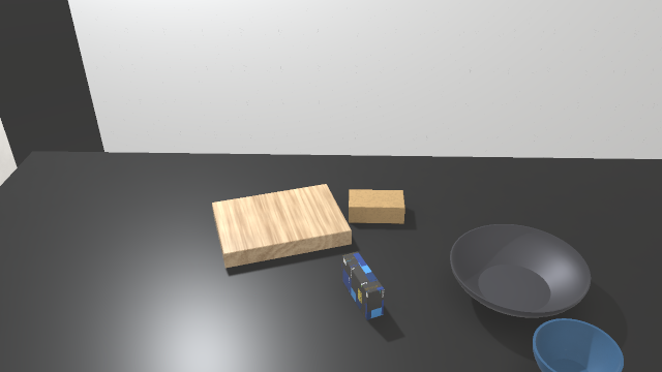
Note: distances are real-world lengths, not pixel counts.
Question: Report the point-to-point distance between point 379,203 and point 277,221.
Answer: 0.148 meters

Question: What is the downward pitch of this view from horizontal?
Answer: 33°

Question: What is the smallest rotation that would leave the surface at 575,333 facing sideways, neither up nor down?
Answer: 22°

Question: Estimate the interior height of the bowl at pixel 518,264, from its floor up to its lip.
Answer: 0.037 meters

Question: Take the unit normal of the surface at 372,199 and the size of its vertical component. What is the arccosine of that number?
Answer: 0°

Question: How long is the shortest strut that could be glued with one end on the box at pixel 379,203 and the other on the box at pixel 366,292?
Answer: 0.118 meters

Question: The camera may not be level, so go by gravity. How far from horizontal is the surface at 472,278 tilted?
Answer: 32°

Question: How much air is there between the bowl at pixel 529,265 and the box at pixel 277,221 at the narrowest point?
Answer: 0.141 meters

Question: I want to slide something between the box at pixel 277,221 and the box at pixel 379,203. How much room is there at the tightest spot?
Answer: 0.011 meters

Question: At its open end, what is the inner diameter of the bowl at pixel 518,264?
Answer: 0.161 meters

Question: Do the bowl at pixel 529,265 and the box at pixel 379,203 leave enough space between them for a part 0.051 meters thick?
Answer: yes

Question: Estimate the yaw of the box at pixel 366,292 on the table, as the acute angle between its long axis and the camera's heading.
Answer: 22°

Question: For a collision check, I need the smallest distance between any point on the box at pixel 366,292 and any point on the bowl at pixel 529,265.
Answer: 0.088 meters

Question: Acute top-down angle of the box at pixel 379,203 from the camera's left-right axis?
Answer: 2°

